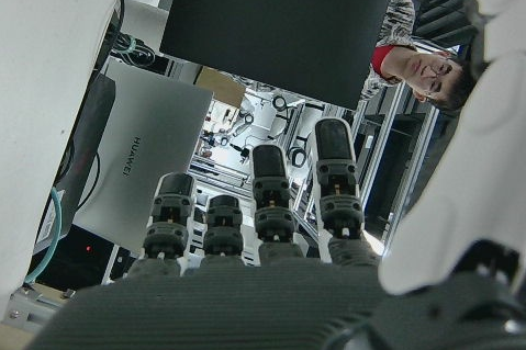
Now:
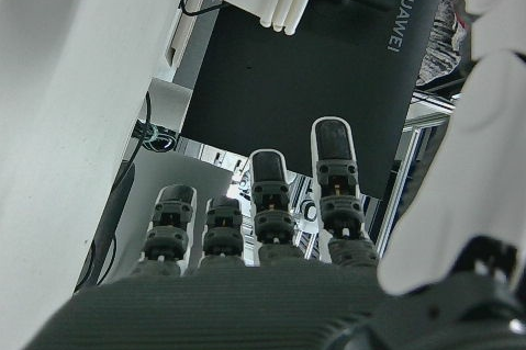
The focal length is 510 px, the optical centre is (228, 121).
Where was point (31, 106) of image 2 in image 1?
out of view
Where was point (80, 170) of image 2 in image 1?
[50, 45]
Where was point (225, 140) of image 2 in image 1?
[203, 55]
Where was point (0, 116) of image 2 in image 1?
out of view
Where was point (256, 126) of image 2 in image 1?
[233, 40]
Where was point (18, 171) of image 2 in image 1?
out of view
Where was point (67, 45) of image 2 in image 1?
out of view
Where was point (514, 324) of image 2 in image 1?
on the gripper
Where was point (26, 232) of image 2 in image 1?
out of view
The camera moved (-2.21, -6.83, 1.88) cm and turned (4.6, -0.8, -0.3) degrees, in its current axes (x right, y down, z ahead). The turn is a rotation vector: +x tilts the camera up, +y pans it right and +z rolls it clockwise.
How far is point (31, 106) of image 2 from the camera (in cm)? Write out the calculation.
In image 1: out of view, so can't triangulate
Depth by eye ≈ 27.1 cm
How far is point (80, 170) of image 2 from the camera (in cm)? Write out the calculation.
In image 1: (50, 45)
Lens distortion: small
Without the rotation = (50, 45) rotated by (-4.6, 0.8, 0.3) degrees = (60, 86)
Parallax in y = 86 − 170 = -84 px
Pixels from centre = 86 − 121 = -35 px
Depth = (focal length × move down − pixels from centre × move ahead) ÷ parallax = (510 × (-6.83) − (-35) × 1.88) ÷ (-84) = (-3483.3 − (-65.8)) ÷ (-84) = -3417.5 ÷ (-84) = 40.7 cm
